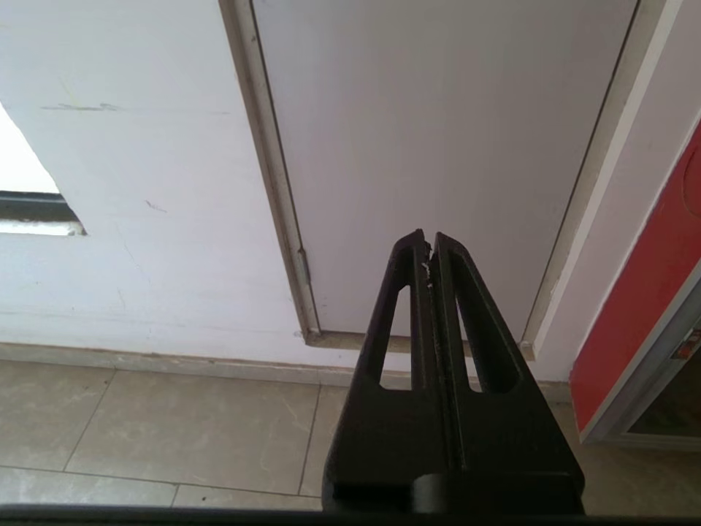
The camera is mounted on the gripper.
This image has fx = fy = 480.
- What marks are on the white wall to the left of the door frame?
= Dark scuffs and scratches
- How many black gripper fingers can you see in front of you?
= Two fingers
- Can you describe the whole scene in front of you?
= My black gripper points toward a plain, pale panel set in a beige frame in a white wall. The floor is covered in beige tiles, with a matching baseboard along the wall. Part of a window shows on the left, and a red surface with a metal-framed edge is on the right.
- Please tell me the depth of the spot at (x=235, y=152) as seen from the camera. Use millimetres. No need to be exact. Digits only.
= 825
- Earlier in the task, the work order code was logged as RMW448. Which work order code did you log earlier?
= The work order code I logged was RMW448.
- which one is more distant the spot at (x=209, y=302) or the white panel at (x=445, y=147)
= spot at (x=209, y=302)
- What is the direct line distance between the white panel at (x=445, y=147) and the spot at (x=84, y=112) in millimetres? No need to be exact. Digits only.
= 590
